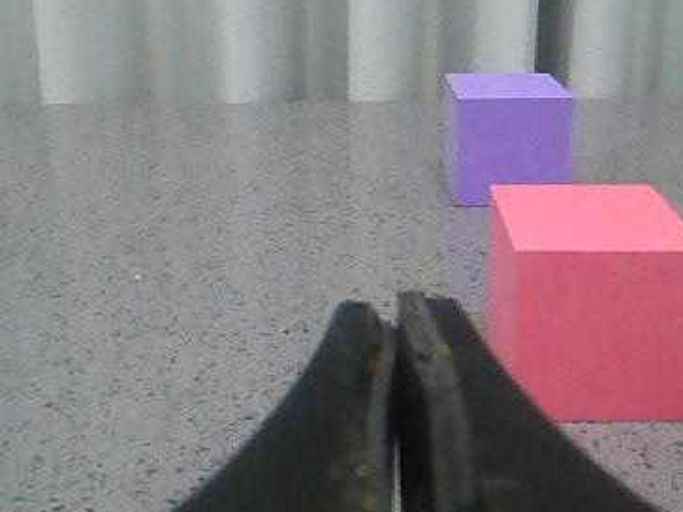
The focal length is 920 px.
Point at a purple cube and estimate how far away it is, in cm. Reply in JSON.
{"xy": [507, 119], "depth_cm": 48.0}
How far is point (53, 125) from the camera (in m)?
0.650
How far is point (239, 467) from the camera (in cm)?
7.9
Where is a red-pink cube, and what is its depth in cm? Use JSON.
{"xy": [599, 270], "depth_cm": 28.7}
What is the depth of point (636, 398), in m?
0.302
